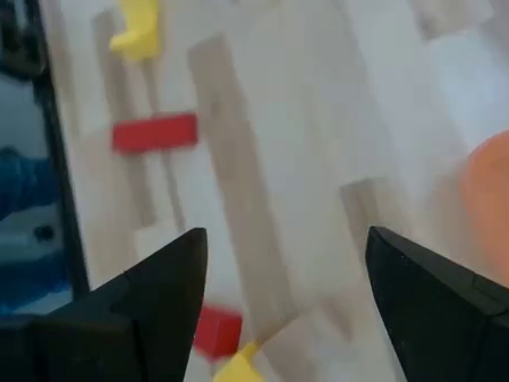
To measure how far the red block at (162, 133) is from the gripper, holding the tape's zero end at the red block at (162, 133), which way would the tape run as seen from the camera, right or left?
=> right
Which way, right or left, is the correct direction to pan the camera to centre the red block at (162, 133)?
=> left
To get farther from the yellow block at (137, 42), which way should the gripper slide sideways in the camera's view, right or left?
=> right
